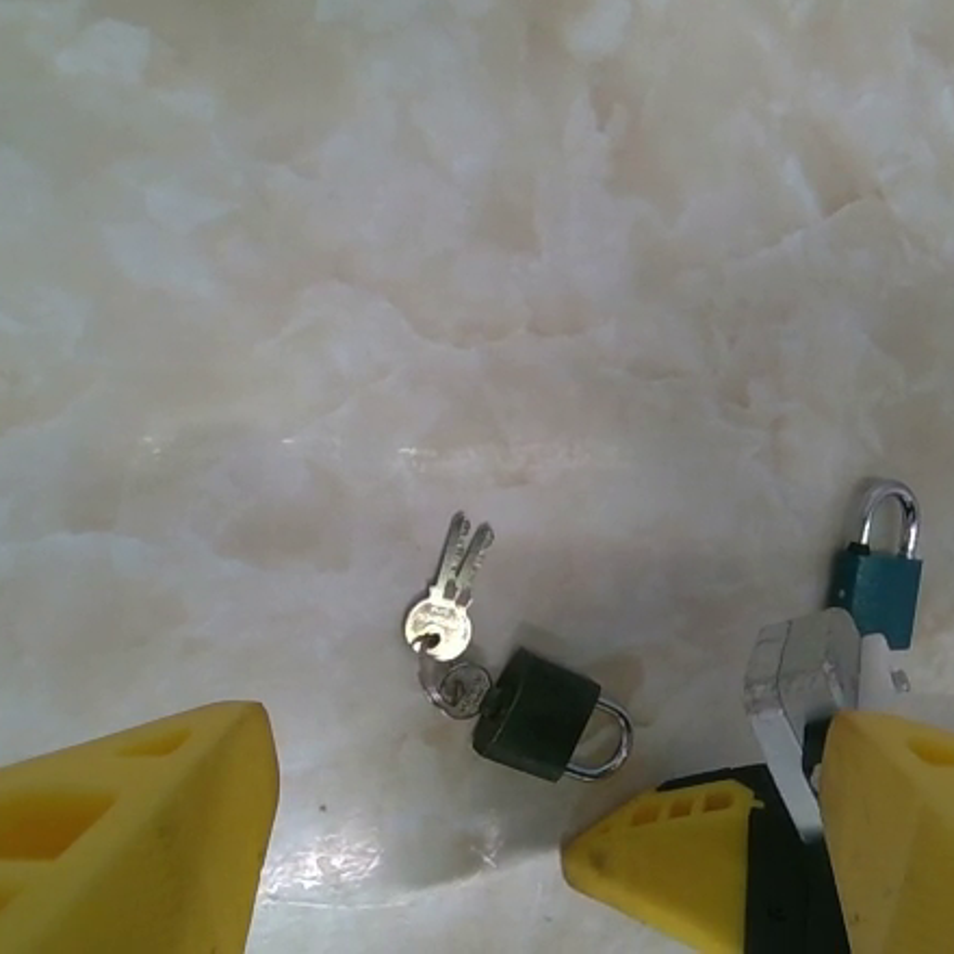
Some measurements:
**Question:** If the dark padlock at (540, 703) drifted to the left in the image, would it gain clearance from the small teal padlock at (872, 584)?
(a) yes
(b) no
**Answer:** a

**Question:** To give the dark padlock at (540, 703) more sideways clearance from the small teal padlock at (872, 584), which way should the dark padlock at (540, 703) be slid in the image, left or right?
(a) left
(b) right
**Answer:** a

